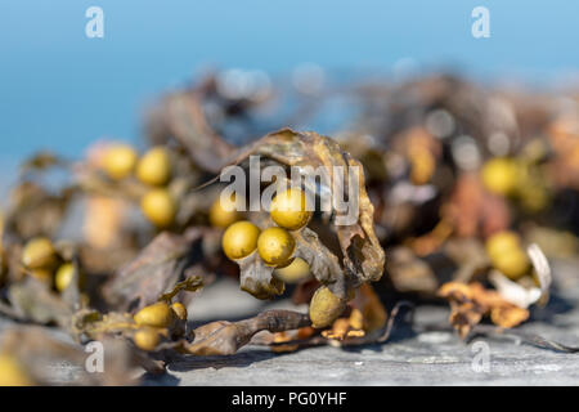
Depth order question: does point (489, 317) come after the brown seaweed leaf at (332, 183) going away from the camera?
yes
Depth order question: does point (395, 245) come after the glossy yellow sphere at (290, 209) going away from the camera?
yes
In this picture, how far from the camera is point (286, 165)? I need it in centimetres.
20.1 cm
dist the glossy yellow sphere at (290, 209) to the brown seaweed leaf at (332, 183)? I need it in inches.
0.4 in
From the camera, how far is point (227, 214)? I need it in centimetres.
22.7 cm
